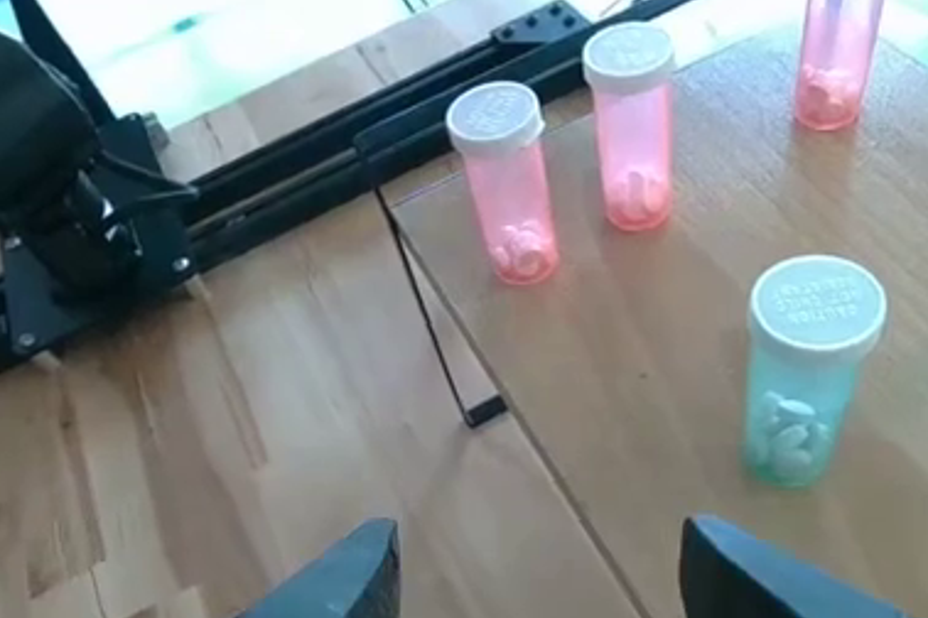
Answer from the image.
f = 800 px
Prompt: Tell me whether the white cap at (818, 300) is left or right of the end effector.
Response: Right.

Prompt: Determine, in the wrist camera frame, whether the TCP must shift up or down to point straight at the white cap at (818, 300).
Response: Up.

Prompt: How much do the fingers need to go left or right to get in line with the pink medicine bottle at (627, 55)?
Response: 0.032 metres to the right.

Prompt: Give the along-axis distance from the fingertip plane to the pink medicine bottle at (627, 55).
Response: 0.153 metres.

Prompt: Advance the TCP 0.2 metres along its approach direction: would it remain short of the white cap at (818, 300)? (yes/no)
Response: No.

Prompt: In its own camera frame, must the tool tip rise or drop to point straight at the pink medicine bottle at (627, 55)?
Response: Up.

